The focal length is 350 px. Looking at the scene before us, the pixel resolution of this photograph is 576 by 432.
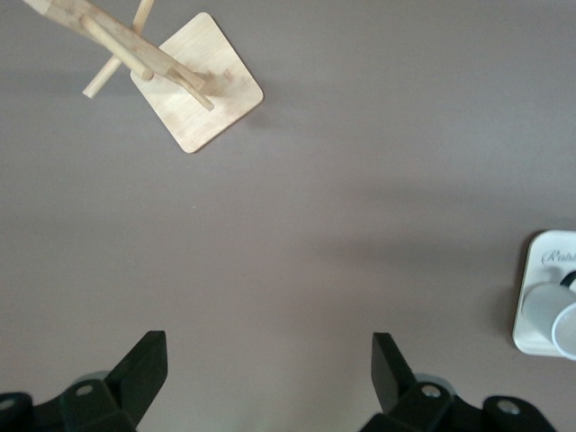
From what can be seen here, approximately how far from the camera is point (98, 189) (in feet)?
1.976

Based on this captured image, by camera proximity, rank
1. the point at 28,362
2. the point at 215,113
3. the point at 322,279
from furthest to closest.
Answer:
1. the point at 28,362
2. the point at 322,279
3. the point at 215,113

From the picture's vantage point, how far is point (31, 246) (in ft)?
2.059

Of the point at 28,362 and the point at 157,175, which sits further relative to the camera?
the point at 28,362

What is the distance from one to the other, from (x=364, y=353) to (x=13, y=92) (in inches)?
29.68

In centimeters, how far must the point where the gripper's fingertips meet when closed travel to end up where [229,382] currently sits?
55.9

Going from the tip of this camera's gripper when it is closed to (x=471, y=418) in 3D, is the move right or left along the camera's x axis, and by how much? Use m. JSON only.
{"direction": "right", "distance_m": 0.062}

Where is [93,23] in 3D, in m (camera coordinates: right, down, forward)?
(-0.146, -0.145, 0.256)

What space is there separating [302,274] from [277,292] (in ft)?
0.180

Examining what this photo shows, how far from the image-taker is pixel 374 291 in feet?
1.998

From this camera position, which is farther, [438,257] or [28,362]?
[28,362]

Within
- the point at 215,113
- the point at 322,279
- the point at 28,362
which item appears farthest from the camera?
the point at 28,362

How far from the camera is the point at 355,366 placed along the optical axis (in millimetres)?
636

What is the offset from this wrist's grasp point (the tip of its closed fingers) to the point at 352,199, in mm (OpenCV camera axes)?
(113, -97, 418)

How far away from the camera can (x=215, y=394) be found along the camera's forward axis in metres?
0.663

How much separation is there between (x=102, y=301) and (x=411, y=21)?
71.0 centimetres

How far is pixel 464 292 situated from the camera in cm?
60.1

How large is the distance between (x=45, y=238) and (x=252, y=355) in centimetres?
43.1

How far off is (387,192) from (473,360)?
0.347 metres

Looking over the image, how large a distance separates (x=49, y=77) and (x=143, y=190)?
0.237 meters

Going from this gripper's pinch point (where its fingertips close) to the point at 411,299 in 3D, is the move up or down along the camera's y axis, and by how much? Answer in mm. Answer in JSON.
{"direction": "down", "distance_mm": 77}

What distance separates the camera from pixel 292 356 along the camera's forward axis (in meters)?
0.640

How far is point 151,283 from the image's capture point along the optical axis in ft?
2.061

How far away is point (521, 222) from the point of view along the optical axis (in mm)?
574

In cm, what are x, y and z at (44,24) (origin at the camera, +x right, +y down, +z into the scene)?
(-39.7, -31.4, 55.8)

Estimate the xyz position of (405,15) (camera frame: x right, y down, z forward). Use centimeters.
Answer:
(17.5, -31.1, 52.7)

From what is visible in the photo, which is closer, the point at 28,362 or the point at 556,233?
the point at 556,233
